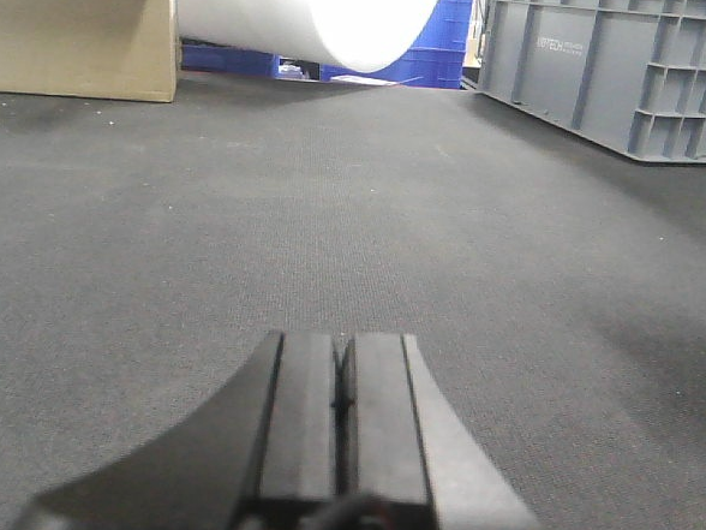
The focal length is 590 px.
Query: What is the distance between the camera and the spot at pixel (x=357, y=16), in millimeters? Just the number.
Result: 1100
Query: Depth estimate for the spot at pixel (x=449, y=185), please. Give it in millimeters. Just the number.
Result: 697
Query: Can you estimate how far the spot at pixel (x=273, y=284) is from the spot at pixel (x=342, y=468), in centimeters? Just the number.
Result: 36.5
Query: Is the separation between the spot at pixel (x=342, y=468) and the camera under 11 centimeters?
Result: Yep
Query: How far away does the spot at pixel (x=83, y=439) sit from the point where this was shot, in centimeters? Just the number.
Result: 28.0
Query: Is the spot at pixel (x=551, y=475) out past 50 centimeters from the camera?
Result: Nope
